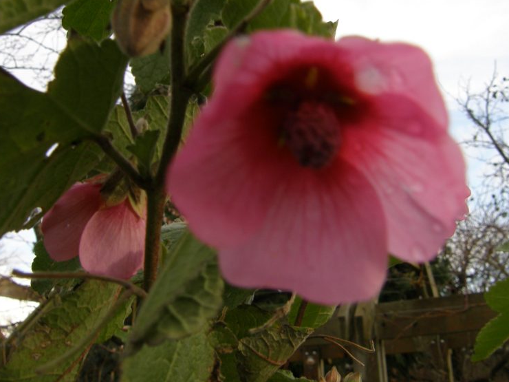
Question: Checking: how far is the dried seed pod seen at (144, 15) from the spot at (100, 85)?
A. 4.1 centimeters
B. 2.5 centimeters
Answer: B.

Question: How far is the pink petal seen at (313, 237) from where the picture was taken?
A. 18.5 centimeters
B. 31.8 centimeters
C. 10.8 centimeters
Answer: A.

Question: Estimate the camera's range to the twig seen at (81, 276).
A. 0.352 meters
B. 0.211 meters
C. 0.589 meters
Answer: B.

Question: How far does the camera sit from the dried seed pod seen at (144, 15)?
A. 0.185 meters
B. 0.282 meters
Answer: A.

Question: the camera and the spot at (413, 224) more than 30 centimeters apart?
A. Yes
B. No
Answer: B.

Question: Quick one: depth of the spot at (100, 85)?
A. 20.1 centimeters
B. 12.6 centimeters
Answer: A.

